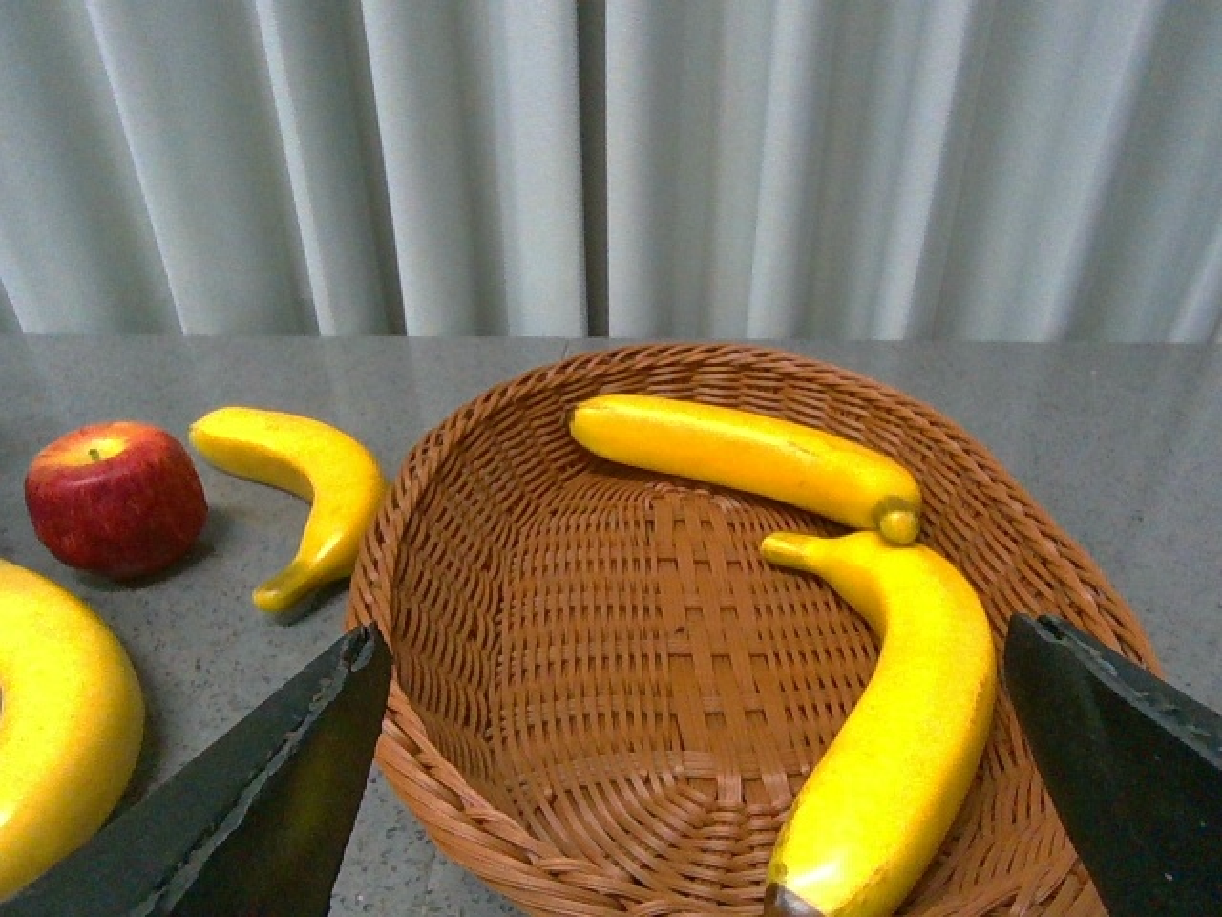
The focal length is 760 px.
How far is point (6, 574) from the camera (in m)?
0.292
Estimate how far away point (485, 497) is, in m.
0.354
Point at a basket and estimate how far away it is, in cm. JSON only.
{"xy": [621, 692], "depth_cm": 27.9}
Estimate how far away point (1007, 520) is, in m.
0.291
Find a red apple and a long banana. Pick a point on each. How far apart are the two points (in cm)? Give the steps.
Red apple: at (117, 505), depth ≈ 32.3 cm
Long banana: at (812, 469), depth ≈ 35.2 cm
Difference in the image plane ≈ 30.5 cm
Depth difference = 35.2 - 32.3 = 2.9 cm
Straight-line distance = √(difference in the image plane² + depth difference²) = √(30.5² + 2.9²) = 30.6 cm
